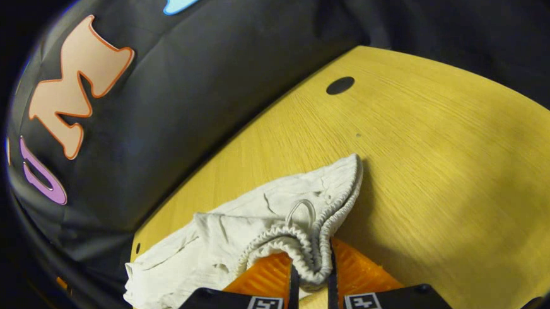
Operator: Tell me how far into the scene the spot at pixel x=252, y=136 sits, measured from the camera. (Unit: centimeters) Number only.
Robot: 41.6
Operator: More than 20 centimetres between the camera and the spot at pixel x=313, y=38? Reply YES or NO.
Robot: YES
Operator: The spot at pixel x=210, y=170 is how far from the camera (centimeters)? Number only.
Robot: 45.1
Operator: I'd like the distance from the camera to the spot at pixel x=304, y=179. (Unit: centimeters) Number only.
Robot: 21.7
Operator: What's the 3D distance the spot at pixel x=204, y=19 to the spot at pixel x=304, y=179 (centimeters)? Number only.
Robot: 41.9
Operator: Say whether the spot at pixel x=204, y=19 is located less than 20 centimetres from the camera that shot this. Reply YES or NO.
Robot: NO
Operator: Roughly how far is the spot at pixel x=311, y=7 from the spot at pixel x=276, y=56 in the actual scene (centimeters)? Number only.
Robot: 16.1
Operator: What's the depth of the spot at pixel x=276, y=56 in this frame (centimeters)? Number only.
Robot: 40.3
